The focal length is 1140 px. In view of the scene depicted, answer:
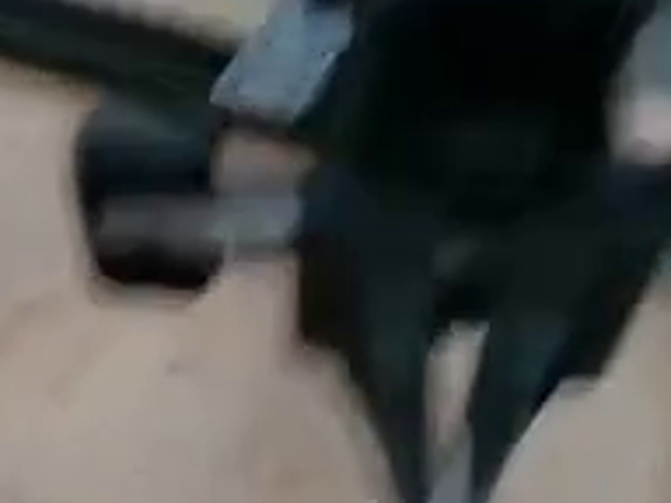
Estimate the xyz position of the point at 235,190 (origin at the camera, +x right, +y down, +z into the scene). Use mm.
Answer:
(-25, -15, 279)

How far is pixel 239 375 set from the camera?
49.3 centimetres

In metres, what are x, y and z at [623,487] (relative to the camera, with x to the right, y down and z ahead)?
(0.113, 0.097, 0.493)

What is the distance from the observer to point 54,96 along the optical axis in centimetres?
64.2

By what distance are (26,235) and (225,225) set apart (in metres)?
0.288

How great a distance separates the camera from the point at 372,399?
0.800 feet

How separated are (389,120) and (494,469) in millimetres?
81

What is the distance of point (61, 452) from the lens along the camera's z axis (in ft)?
1.424

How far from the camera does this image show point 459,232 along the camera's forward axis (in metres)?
0.265

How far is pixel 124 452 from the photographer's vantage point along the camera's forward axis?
44.2 centimetres

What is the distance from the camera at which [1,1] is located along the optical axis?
0.689 m

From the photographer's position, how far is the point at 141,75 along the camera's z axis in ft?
2.130

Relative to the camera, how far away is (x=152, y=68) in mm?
658

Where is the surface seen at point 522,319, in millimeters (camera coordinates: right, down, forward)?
(36, 14, 248)
